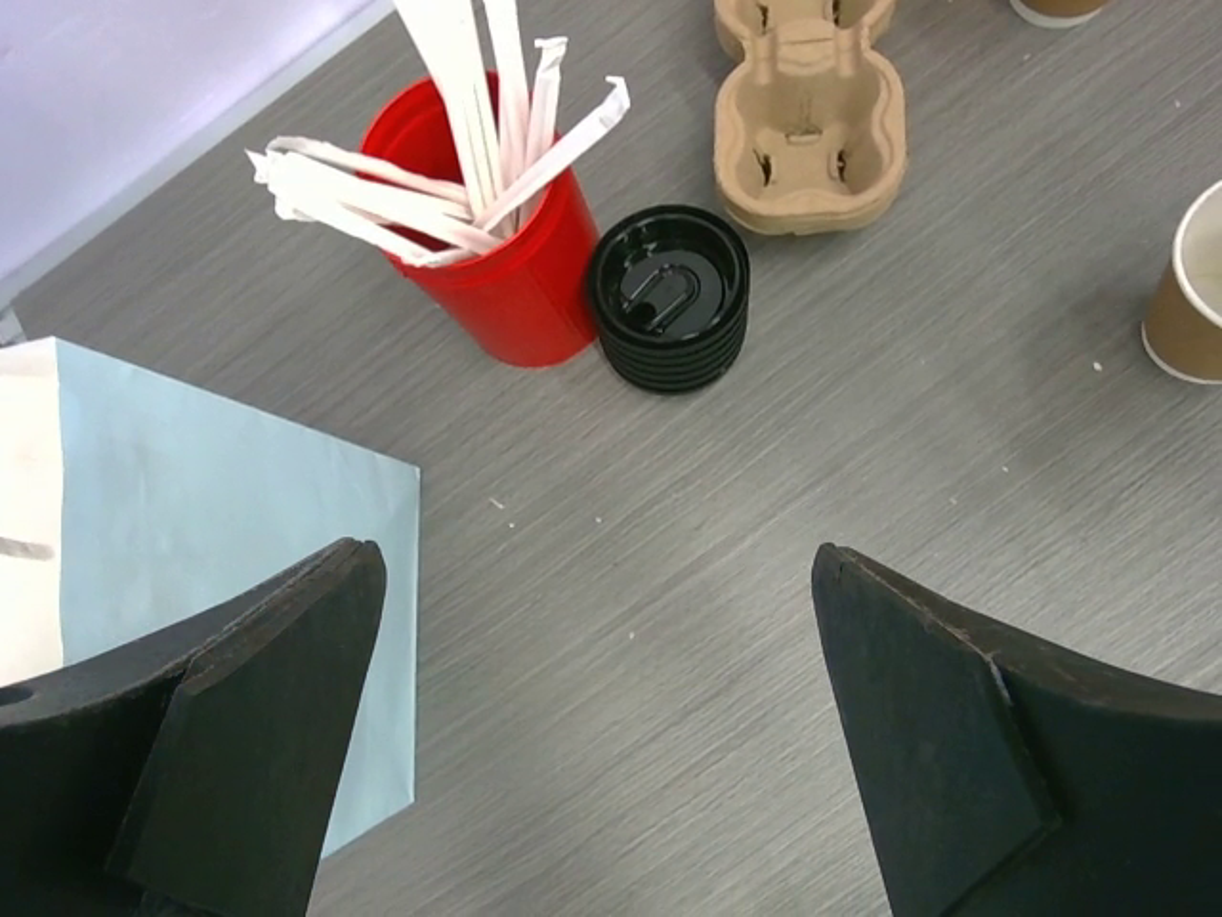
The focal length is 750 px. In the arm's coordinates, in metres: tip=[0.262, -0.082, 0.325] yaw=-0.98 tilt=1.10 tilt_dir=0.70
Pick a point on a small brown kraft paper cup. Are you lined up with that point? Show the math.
Small brown kraft paper cup: pixel (1180, 329)
Going straight down, the gripper lands at: (705, 600)
Gap right in the picture ≈ 0.246 m
Gap up in the picture ≈ 0.130 m
Picture right, in the arm's axes = (cos(yaw), sin(yaw)) = (cos(-0.98), sin(-0.98)) = (0.557, -0.830)
Picture up, in the arm's axes = (-sin(yaw), cos(yaw)) = (0.830, 0.557)
Move = gap right · picture right + gap up · picture up = 0.246 · (0.557, -0.830) + 0.130 · (0.830, 0.557) = (0.245, -0.132) m
New position = tip + move = (0.262, -0.082) + (0.245, -0.132) = (0.507, -0.214) m
Distance to move = √(0.245² + (-0.132)²) = 0.278 m
Lined up (within 0.02 m)? 0.278 ≥ 0.02, so no
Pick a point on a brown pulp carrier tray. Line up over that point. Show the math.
Brown pulp carrier tray: pixel (808, 144)
Going straight down, the gripper lands at: (705, 600)
Gap right in the picture ≈ 0.074 m
Gap up in the picture ≈ 0.277 m
Picture right, in the arm's axes = (cos(yaw), sin(yaw)) = (cos(-0.98), sin(-0.98)) = (0.557, -0.830)
Picture up, in the arm's axes = (-sin(yaw), cos(yaw)) = (0.830, 0.557)
Move = gap right · picture right + gap up · picture up = 0.074 · (0.557, -0.830) + 0.277 · (0.830, 0.557) = (0.271, 0.093) m
New position = tip + move = (0.262, -0.082) + (0.271, 0.093) = (0.533, 0.011) m
Distance to move = √(0.271² + 0.093²) = 0.287 m
Lined up before moving (within 0.02 m)? 0.287 ≥ 0.02, so no
